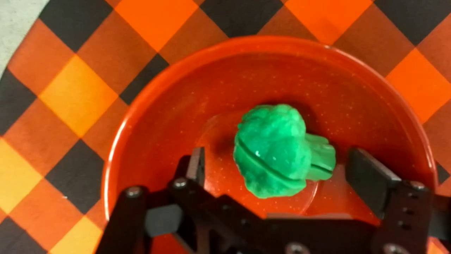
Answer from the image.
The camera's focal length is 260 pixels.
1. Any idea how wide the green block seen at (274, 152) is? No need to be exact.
Looks like 2 inches.
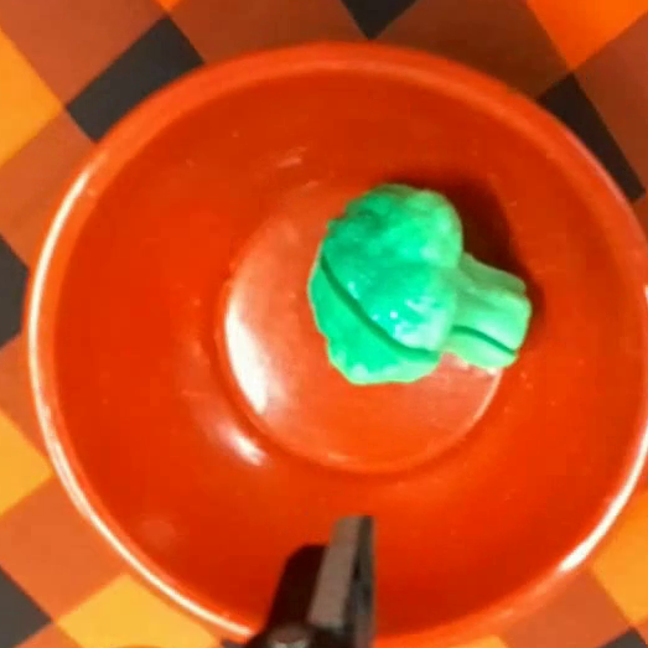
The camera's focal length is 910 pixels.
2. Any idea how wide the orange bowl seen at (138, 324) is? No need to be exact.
Looks like 6 inches.
